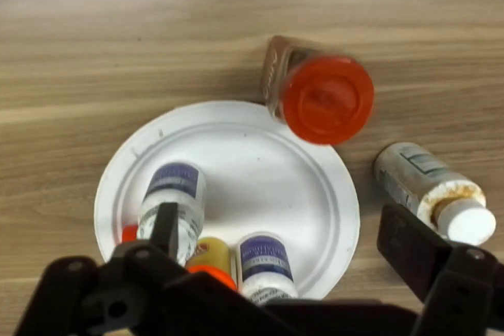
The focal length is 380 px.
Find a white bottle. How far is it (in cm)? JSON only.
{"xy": [444, 198], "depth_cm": 23.0}
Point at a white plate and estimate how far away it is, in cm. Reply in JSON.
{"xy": [281, 192], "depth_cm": 31.5}
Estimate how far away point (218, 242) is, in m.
0.329
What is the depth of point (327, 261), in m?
0.321
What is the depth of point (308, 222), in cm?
32.3
